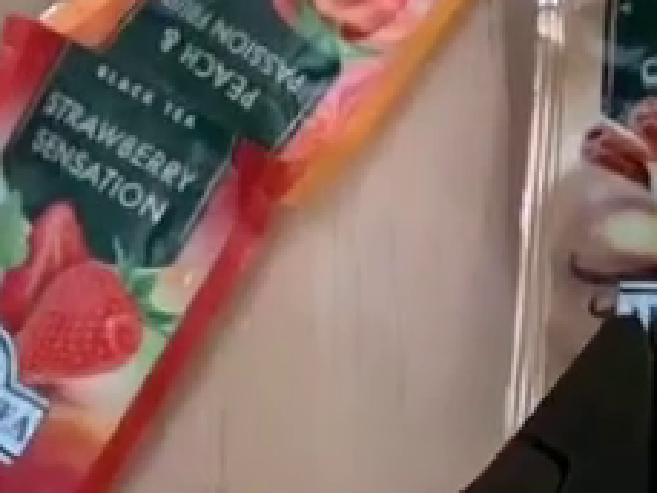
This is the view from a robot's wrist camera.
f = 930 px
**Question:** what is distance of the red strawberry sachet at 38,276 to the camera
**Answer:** Roughly 17.4 centimeters.

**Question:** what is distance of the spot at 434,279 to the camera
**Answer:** Roughly 15.1 centimeters.

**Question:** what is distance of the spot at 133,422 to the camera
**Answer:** Roughly 16.5 centimeters.

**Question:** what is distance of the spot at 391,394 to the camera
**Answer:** Roughly 15.0 centimeters.

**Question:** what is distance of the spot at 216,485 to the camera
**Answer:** Roughly 15.8 centimeters.

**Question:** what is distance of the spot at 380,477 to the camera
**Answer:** Roughly 14.7 centimeters.

